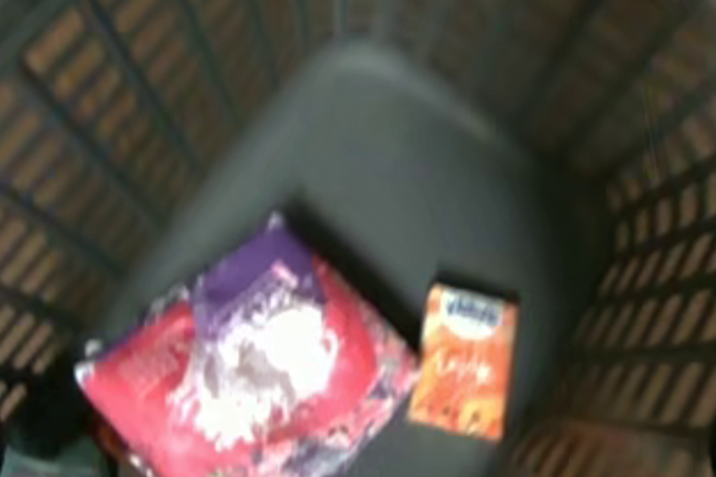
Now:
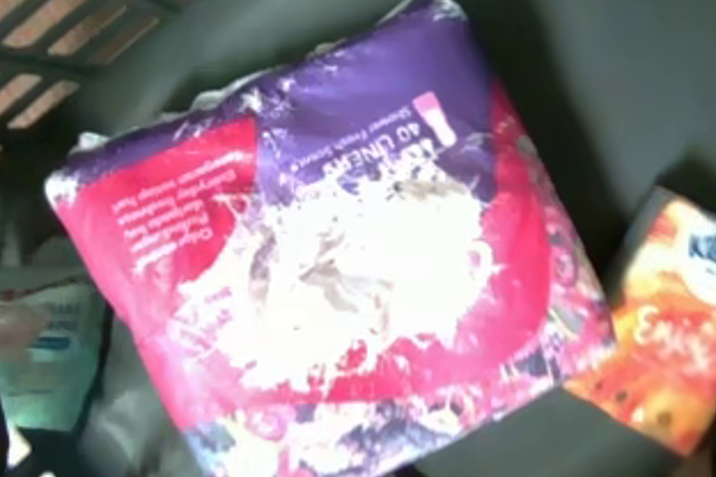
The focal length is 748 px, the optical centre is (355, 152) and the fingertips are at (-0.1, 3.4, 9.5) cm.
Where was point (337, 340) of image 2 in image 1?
[264, 408]
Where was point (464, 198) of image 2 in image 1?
[310, 310]
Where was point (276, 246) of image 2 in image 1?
[215, 361]
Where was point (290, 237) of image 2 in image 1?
[222, 355]
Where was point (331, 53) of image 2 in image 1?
[220, 261]
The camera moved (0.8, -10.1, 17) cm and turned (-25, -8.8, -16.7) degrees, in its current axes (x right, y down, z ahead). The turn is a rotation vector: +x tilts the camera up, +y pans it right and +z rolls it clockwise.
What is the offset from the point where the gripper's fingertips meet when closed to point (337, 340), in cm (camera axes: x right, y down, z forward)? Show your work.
Same point in image 1: (264, 408)
Lens distortion: small
Without the rotation = (264, 408) rotated by (25, 8.8, 16.7) degrees = (362, 57)
Parallax in y = 57 - 340 = -283 px
Pixels from centre = 57 - 152 = -95 px
Depth = (focal length · move down - pixels from centre · move ahead) / parallax = (748 · (-10.1) - (-95) · 17) / (-283) = (-7554.8 - (-1615)) / (-283) = -5939.8 / (-283) = 21.0 cm
Right of the camera = (x - centre x) · depth / focal length = (337 - 355) · 21.0 / 748 = -0.5 cm
Down from the camera = (y - centre y) · depth / focal length = (340 - 152) · 21.0 / 748 = 5.3 cm
From the fingertips = (right, down, depth) - fingertips = (-0.5, 5.3, 21.0) - (-0.1, 3.4, 9.5) = (-0.4, 1.9, 11.5) cm
Between the fingers? no
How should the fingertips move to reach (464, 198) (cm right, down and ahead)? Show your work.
Same point in image 1: (310, 310)
Lens distortion: small
Without the rotation = (310, 310) rotated by (25, 8.8, 16.7) degrees = (430, -20)
Parallax in y = -20 - 198 = -218 px
Pixels from centre = -20 - 152 = -172 px
Depth = (focal length · move down - pixels from centre · move ahead) / parallax = (748 · (-10.1) - (-172) · 17) / (-218) = (-7554.8 - (-2924)) / (-218) = -4630.8 / (-218) = 21.2 cm
Right of the camera = (x - centre x) · depth / focal length = (464 - 355) · 21.2 / 748 = 3.1 cm
Down from the camera = (y - centre y) · depth / focal length = (198 - 152) · 21.2 / 748 = 1.3 cm
From the fingertips = (right, down, depth) - fingertips = (3.1, 1.3, 21.2) - (-0.1, 3.4, 9.5) = (3.2, -2.1, 11.7) cm
Between the fingers? no
